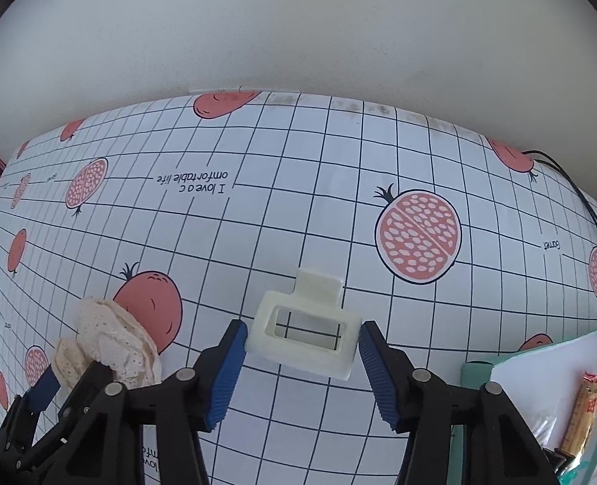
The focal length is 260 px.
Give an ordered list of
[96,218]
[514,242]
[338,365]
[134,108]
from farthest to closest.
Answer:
[134,108] → [96,218] → [514,242] → [338,365]

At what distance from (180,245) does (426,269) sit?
166 mm

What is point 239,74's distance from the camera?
27.2 centimetres

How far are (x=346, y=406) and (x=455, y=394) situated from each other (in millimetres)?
79

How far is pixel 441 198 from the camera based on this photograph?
0.543ft

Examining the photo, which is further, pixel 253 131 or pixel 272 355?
pixel 253 131

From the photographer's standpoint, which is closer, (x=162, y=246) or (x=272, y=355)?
(x=272, y=355)

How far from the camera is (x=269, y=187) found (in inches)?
6.97

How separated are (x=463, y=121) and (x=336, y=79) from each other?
0.169 metres

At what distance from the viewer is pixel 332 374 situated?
10.3cm

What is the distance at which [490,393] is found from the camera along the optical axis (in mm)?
53

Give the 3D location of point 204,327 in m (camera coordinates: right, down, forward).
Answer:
(-0.059, 0.052, 0.145)

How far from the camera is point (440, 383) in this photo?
0.064m

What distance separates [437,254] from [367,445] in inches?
5.06

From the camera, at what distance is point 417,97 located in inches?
9.78

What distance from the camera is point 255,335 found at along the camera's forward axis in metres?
0.114

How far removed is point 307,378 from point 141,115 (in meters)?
0.308

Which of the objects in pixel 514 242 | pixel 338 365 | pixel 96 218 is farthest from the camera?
pixel 96 218

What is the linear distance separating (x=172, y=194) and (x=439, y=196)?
0.663 ft

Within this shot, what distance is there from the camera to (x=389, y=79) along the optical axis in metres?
0.239

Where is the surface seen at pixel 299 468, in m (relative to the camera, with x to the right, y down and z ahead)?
(0.000, 0.134, 0.109)

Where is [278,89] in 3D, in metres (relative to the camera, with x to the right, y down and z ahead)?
(-0.025, -0.197, 0.286)

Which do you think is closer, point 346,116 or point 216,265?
point 216,265
